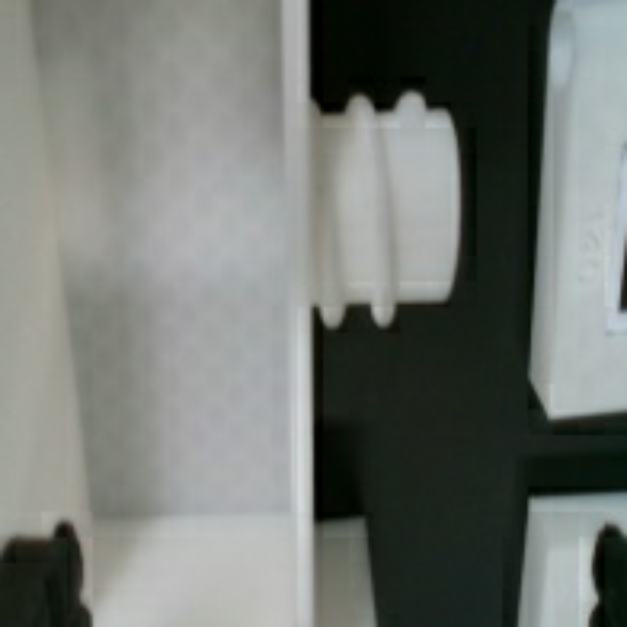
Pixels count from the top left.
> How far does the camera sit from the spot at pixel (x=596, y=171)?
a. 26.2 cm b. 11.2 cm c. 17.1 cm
b
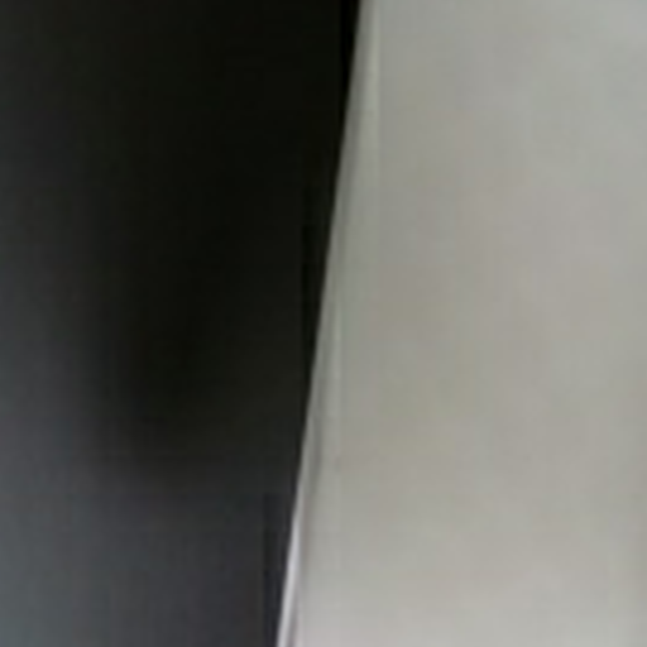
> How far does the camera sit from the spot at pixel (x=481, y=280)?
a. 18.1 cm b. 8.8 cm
b
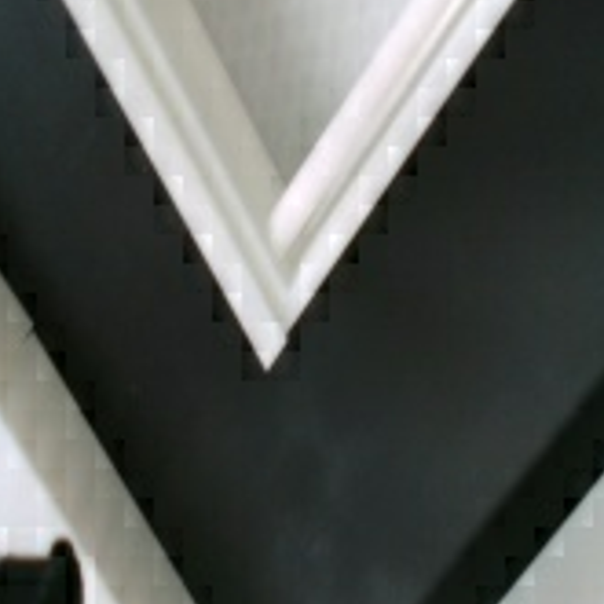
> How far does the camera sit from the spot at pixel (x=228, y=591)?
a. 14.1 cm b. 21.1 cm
b
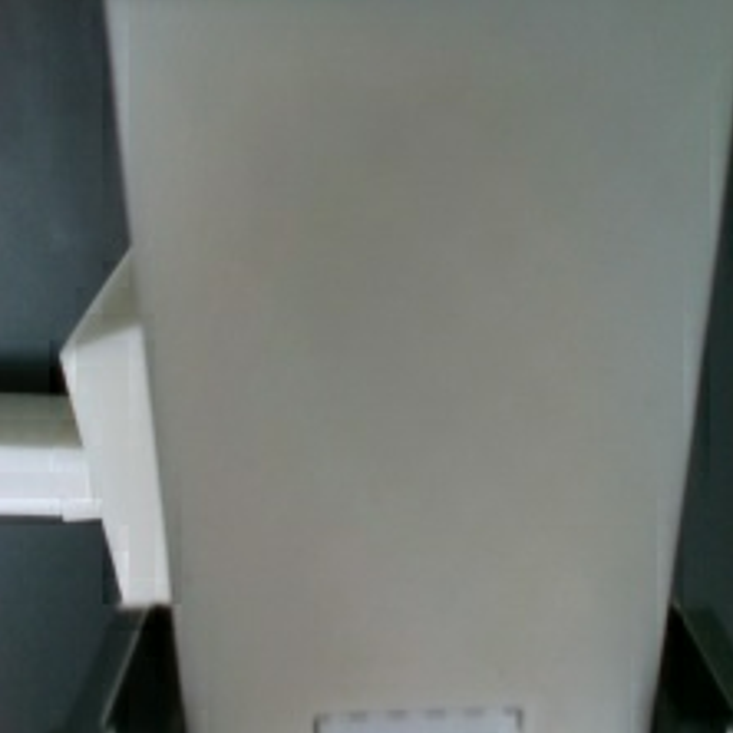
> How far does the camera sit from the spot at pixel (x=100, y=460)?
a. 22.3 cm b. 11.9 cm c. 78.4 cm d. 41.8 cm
b
